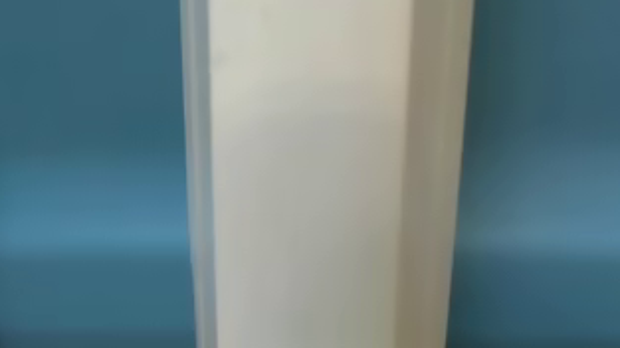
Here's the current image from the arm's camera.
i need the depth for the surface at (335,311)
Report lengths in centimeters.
~6.1 cm
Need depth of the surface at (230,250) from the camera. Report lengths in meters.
~0.061 m
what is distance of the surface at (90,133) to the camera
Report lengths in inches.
~3.1 in
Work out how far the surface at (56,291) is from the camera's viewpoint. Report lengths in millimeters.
~83 mm
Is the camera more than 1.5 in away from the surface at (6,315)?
Yes
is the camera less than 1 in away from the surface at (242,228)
No
